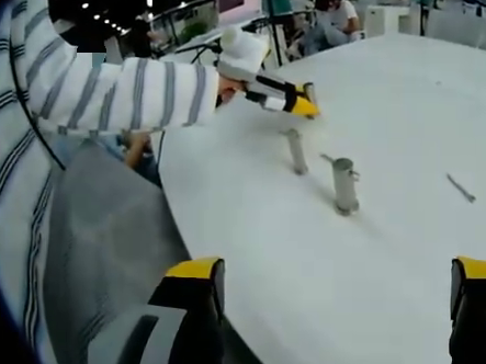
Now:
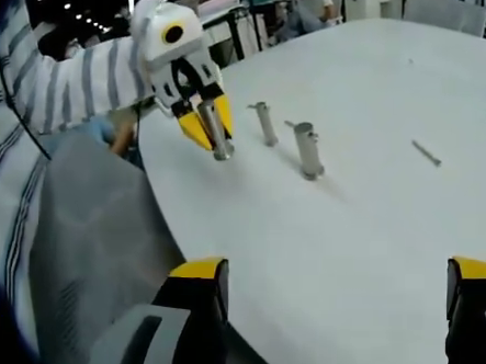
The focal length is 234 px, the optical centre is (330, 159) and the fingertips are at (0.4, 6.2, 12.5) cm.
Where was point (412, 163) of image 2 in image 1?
[446, 199]
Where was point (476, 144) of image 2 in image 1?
out of view
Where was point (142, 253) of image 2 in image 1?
[155, 267]
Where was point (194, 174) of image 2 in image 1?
[219, 196]
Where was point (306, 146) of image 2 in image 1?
[344, 183]
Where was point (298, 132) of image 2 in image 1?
[337, 168]
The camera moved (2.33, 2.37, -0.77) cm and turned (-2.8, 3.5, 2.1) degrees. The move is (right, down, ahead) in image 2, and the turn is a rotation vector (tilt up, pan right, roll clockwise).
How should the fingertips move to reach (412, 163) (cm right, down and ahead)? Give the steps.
Match in image 1: (446, 199)
Lens distortion: too large to triangulate
Depth ≈ 26.4 cm
Right of the camera ≈ 9.6 cm
Down from the camera ≈ 0.5 cm
Offset = (right, down, depth) - fingertips = (9.6, 0.5, 26.4) - (0.4, 6.2, 12.5) = (9.2, -5.7, 13.9) cm
Would the fingertips close on that exact spot? no
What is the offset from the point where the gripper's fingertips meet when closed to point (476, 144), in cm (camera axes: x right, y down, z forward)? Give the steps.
Match in image 1: out of view, so can't triangulate
Depth ≈ 27.7 cm
Right of the camera ≈ 20.1 cm
Down from the camera ≈ -2.1 cm
Offset = (right, down, depth) - fingertips = (20.1, -2.1, 27.7) - (0.4, 6.2, 12.5) = (19.7, -8.3, 15.2) cm
Would the fingertips close on that exact spot? no
